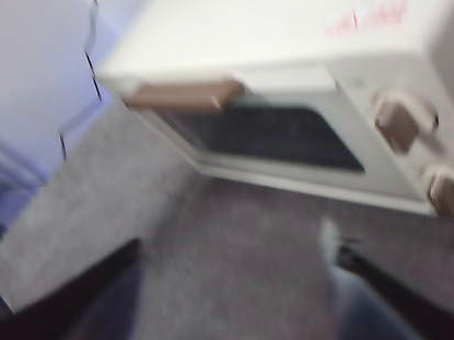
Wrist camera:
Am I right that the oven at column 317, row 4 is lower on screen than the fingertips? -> No.
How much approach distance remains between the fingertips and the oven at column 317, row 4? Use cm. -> 21.2 cm.
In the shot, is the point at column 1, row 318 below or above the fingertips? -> Below.
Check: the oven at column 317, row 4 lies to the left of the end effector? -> No.
